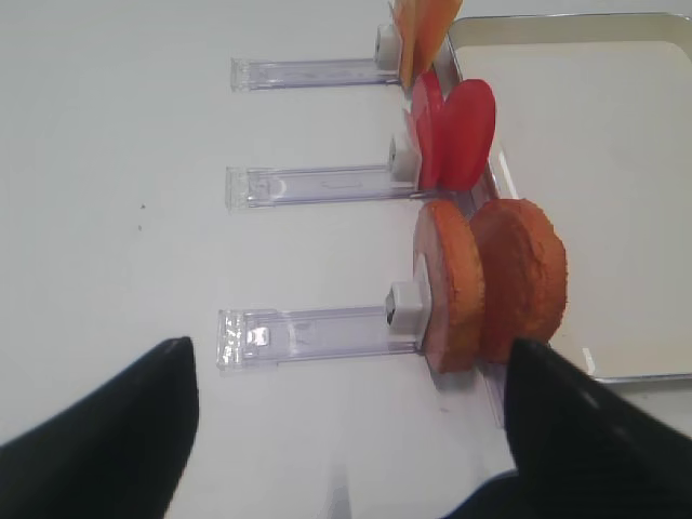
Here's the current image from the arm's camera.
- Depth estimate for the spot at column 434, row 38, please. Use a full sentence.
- In camera coordinates, the spot at column 434, row 38 has a depth of 43.7 centimetres.
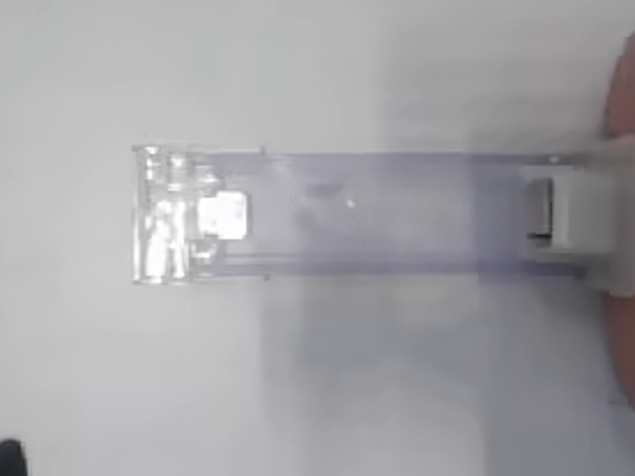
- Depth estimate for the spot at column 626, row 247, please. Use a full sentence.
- In camera coordinates, the spot at column 626, row 247 has a depth of 26.2 centimetres.
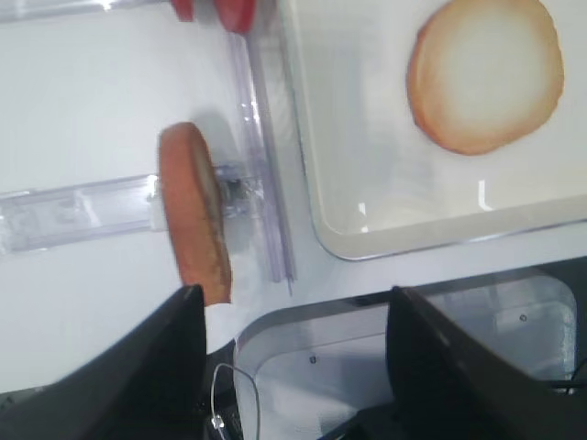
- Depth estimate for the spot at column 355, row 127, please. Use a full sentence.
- In camera coordinates, the spot at column 355, row 127 has a depth of 28.8 centimetres.
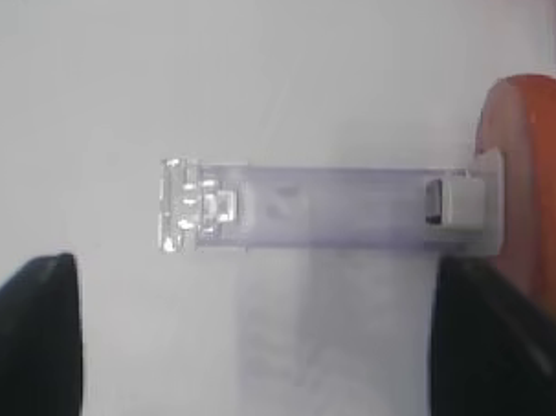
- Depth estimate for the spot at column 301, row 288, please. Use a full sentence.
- In camera coordinates, the spot at column 301, row 288 has a depth of 37.4 centimetres.
